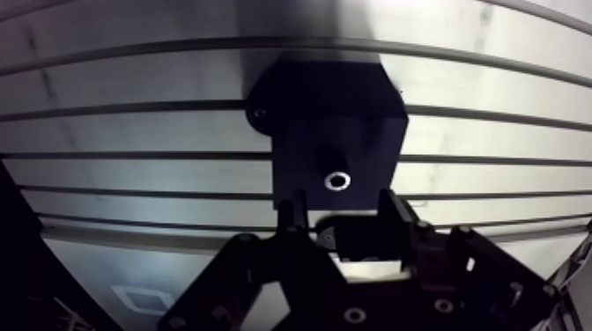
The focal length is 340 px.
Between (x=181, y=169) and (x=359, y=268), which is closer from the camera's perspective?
(x=181, y=169)

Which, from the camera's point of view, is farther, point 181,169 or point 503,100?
point 181,169

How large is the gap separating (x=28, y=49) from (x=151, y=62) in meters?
0.117

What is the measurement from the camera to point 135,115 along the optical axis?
0.254m

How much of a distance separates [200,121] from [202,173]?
0.058 metres

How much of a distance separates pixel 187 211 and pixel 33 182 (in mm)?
192

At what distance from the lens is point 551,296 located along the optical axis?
82mm

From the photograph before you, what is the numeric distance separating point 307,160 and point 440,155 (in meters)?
0.152

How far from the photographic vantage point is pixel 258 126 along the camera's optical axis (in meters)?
0.248

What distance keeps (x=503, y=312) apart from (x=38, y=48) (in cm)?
33.0

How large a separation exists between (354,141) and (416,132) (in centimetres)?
10.8

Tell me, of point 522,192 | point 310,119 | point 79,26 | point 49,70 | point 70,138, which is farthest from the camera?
point 522,192

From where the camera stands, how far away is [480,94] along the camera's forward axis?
0.766 feet

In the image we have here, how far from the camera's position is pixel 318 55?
0.721 feet

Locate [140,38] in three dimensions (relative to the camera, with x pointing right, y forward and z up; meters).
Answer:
(-0.100, 0.209, 0.092)

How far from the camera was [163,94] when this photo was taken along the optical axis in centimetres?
24.2

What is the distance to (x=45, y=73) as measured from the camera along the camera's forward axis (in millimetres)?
222

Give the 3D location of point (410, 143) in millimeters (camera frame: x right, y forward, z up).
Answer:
(107, 270, 22)

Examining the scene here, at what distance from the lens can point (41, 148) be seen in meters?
0.277

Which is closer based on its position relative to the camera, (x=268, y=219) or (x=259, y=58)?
(x=259, y=58)

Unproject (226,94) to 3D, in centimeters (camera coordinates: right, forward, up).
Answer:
(-4.1, 24.3, 5.5)

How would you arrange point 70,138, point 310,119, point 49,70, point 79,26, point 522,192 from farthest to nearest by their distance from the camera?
point 522,192 → point 70,138 → point 49,70 → point 79,26 → point 310,119

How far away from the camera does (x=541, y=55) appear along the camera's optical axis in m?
0.203
